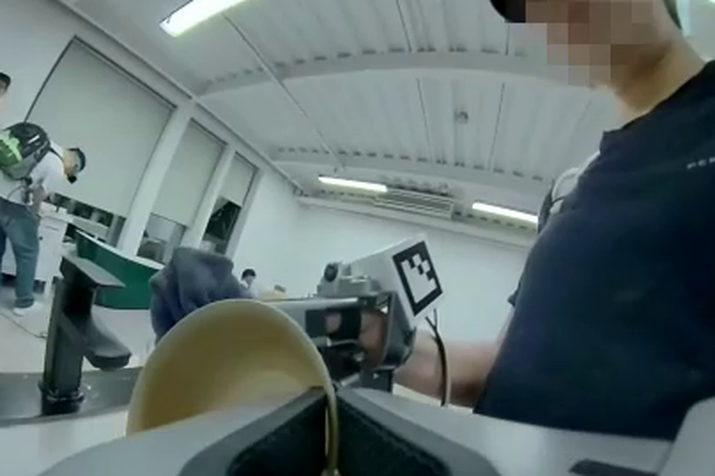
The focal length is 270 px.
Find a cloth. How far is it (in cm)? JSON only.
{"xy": [197, 278], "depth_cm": 15.7}
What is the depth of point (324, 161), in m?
3.958
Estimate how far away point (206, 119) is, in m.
3.433
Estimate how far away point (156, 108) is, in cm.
286.4
